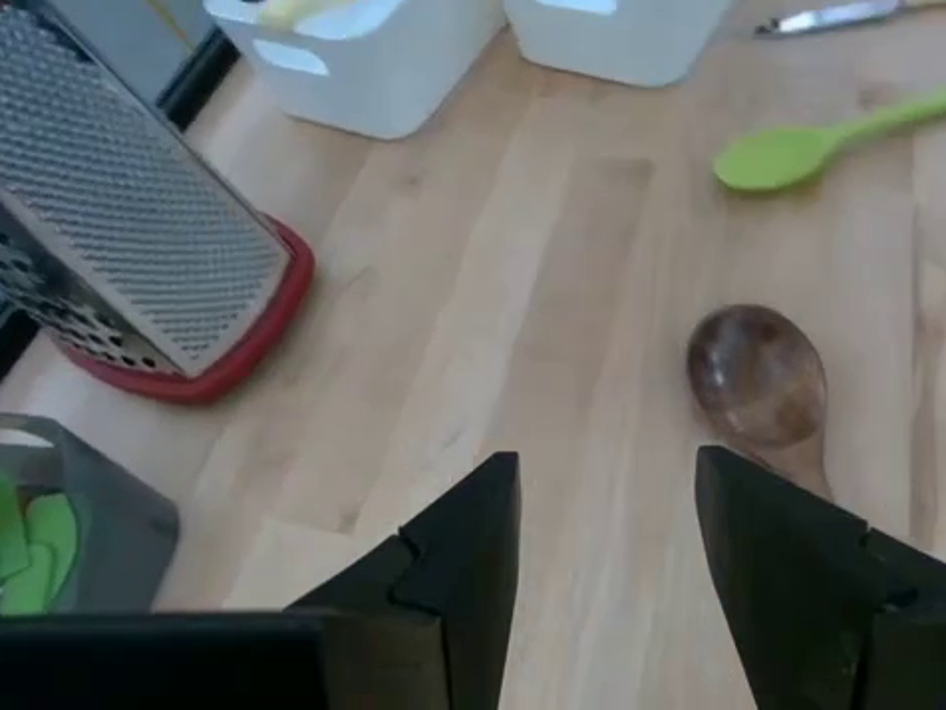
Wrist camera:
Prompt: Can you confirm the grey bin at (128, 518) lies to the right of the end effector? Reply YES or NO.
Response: NO

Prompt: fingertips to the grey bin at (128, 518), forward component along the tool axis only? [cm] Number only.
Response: 13.9

